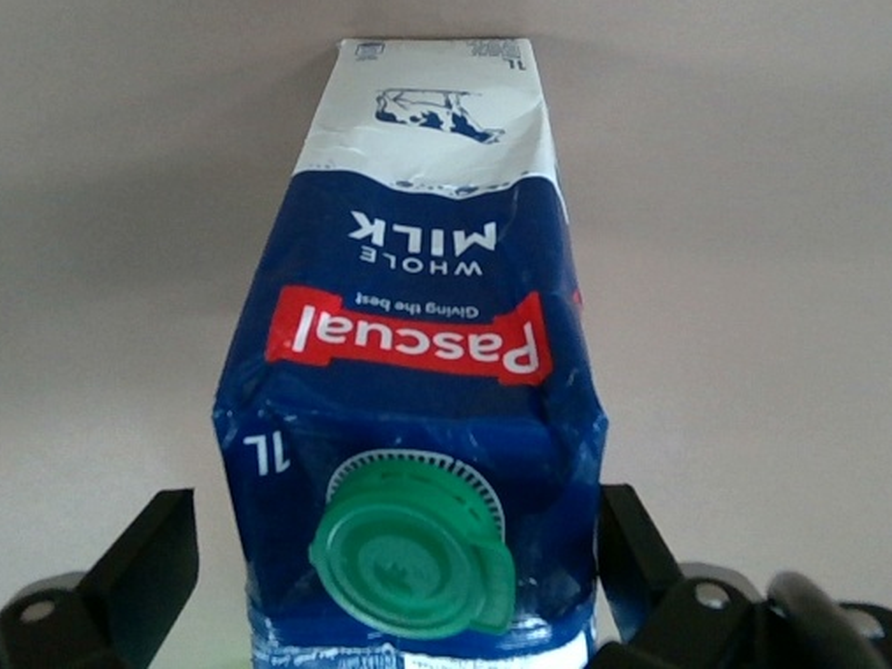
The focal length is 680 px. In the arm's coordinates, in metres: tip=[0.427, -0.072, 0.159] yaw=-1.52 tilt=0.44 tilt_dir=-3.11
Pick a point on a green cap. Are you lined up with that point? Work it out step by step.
Green cap: at (409, 553)
Going straight down, the gripper lands at: (415, 194)
Gap right in the picture ≈ 0.005 m
Gap up in the picture ≈ 0.039 m (measured parallel to the ground, though from here the point appears below the landing spot)
Picture right, in the arm's axes = (cos(yaw), sin(yaw)) = (cos(-1.52), sin(-1.52)) = (0.051, -0.999)
Picture up, in the arm's axes = (-sin(yaw), cos(yaw)) = (0.999, 0.051)
Move = gap right · picture right + gap up · picture up = 0.005 · (0.051, -0.999) + 0.039 · (0.999, 0.051) = (0.039, -0.003) m
Goal = tip + move = (0.427, -0.072) + (0.039, -0.003) = (0.466, -0.075) m
Length of the move = √(0.039² + (-0.003)²) = 0.039 m
Lined up (within 0.02 m)? 0.039 ≥ 0.02, so no
